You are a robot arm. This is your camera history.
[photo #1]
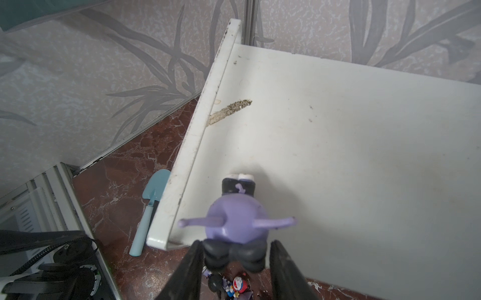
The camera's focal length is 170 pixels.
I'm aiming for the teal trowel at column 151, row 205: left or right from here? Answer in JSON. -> {"answer": "left"}
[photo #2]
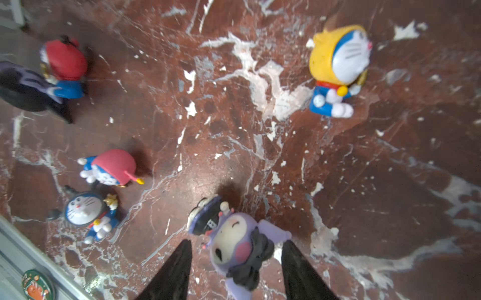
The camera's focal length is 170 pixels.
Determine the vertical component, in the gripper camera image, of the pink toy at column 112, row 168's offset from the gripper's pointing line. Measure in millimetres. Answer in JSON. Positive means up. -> {"up_mm": 18}
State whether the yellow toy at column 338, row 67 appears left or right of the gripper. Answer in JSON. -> {"answer": "right"}
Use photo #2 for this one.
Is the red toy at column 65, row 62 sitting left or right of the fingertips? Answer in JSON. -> {"answer": "left"}
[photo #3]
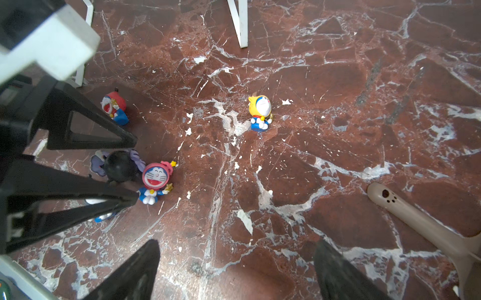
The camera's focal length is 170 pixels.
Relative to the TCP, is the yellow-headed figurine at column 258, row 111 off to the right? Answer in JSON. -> {"answer": true}
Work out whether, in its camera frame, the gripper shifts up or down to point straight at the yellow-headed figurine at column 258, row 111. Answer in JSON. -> {"answer": "up"}
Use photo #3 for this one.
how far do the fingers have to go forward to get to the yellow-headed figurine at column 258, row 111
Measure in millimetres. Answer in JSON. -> {"answer_mm": 148}
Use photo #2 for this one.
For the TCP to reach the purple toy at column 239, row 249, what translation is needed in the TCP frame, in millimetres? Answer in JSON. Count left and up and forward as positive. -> {"left_mm": -4, "up_mm": -5, "forward_mm": 2}
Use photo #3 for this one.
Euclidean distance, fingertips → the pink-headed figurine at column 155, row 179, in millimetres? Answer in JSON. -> {"answer_mm": 133}
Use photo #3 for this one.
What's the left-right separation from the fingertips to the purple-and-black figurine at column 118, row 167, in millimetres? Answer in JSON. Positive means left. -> {"left_mm": 132}
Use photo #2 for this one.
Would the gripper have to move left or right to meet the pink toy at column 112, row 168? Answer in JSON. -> {"answer": "left"}
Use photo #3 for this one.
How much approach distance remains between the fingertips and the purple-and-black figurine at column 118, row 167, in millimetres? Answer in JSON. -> {"answer_mm": 108}
